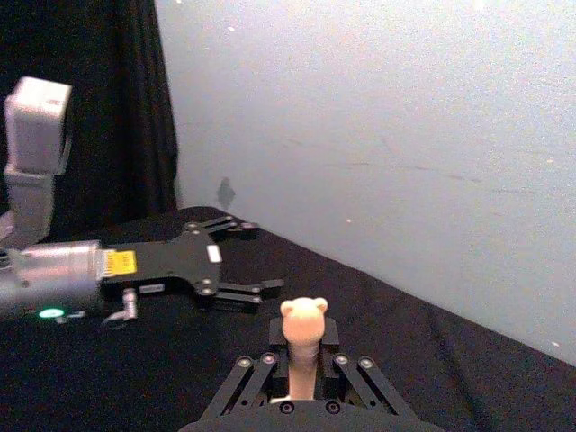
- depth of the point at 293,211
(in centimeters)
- That's 65 centimeters.
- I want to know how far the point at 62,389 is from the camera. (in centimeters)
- Depth: 34 centimeters.
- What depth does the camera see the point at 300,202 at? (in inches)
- 25 inches, roughly.
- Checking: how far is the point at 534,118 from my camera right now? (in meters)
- I'd say 0.36 meters.
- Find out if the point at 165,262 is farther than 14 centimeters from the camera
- Yes.
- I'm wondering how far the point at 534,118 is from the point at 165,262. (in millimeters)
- Around 385 millimeters, point to point.
